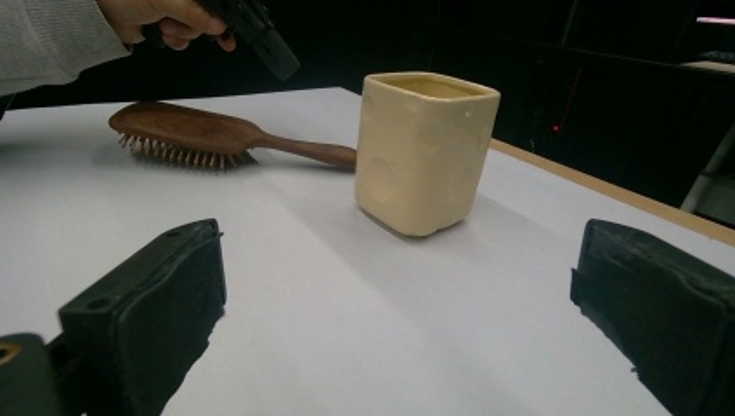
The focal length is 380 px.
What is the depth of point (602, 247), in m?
0.082
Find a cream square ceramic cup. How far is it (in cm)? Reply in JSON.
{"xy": [427, 113], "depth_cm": 23.8}
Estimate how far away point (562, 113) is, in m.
1.886
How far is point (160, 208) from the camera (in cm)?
30.0
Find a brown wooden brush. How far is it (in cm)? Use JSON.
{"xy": [188, 136], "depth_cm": 35.2}
